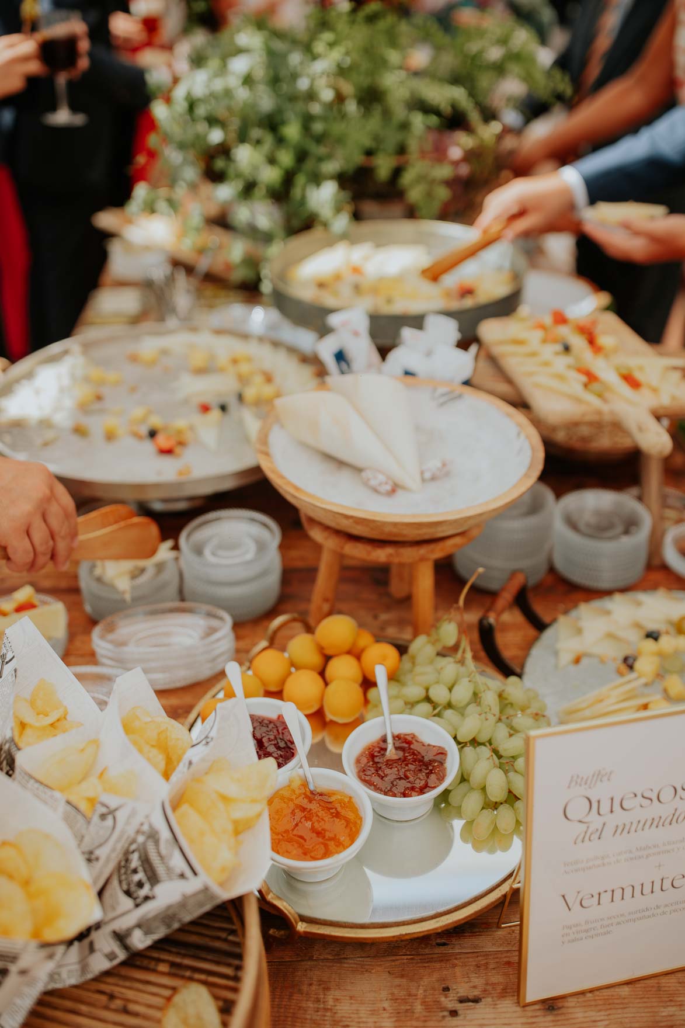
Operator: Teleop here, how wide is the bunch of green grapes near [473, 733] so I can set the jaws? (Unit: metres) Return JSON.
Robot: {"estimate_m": 0.138}
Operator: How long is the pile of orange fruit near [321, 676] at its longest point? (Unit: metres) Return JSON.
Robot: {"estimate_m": 0.169}
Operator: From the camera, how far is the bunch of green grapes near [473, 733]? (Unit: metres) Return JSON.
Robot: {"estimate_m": 0.841}
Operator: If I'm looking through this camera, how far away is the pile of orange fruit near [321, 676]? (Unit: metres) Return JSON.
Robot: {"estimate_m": 0.955}
